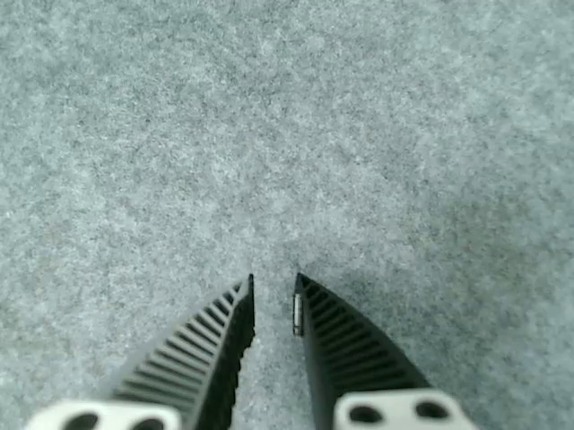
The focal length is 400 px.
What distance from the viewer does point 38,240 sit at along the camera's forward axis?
0.161 m

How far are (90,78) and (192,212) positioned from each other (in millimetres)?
72

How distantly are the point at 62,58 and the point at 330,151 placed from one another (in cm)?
12.0

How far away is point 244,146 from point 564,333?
5.79 inches

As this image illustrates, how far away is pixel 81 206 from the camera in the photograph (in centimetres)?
16.3

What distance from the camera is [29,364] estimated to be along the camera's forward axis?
154 mm

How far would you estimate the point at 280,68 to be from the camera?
0.565 feet

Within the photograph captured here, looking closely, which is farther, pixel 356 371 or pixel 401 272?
pixel 401 272

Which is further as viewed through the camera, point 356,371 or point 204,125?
point 204,125

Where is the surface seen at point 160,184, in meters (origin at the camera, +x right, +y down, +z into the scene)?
(-0.051, -0.012, 0.165)

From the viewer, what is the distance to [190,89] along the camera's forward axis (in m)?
0.171

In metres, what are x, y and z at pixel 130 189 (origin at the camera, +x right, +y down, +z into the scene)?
(-0.063, -0.010, 0.165)

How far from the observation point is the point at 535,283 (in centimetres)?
16.1

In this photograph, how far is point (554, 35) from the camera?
177 millimetres

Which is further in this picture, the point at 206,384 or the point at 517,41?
the point at 517,41

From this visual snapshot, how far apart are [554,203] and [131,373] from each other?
0.167 metres

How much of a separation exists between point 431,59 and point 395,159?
0.047m

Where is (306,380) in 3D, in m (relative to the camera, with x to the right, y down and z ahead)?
(0.008, 0.063, 0.155)

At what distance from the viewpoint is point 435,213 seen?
16.4 centimetres

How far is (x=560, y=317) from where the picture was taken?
0.159m

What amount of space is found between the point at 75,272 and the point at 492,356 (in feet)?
0.543
